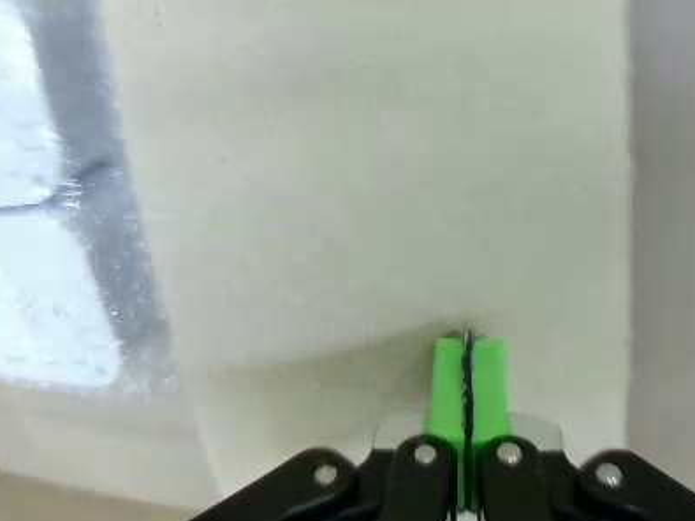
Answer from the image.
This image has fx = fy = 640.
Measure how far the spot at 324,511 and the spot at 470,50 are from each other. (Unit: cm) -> 9.1 centimeters.
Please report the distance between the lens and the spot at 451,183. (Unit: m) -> 0.134 meters.
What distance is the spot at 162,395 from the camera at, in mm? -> 298 millimeters.
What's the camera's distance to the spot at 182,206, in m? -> 0.146 meters.
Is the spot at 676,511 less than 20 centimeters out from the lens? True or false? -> True.
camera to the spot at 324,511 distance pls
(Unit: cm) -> 9.8 centimeters.
